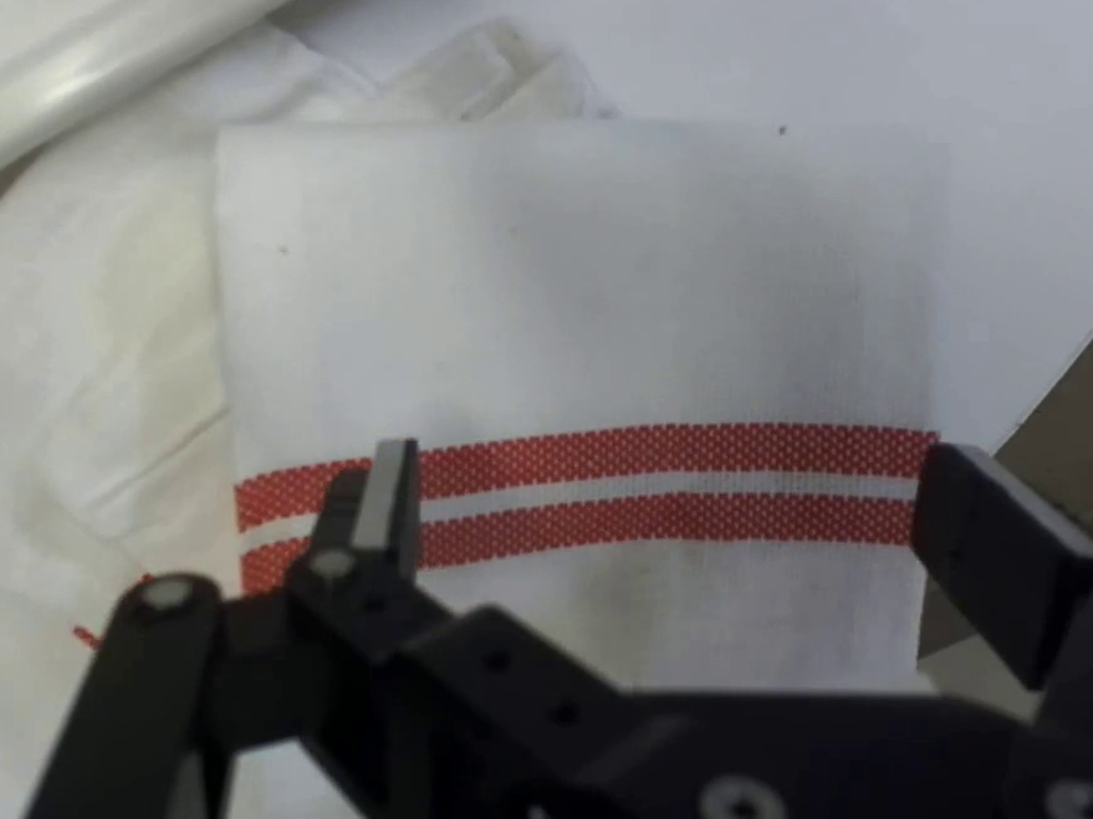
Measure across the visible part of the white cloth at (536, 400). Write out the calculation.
True size ≈ 15.4 cm
Endpoints: (226, 390), (926, 413)
Size in the image = √((926 − 226)² + (413 − 390)²) = 700 px
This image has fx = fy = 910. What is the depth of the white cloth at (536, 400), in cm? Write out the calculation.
Distance = focal length × true size / size in the image = 910 × 15.4 / 700 = 20.0 cm
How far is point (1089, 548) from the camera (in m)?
0.13
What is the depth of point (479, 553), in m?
0.20
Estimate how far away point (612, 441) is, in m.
0.20
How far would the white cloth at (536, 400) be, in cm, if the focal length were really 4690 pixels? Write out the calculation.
Distance = focal length × true size / size in the image = 4690 × 15.4 / 700 = 103.2 cm
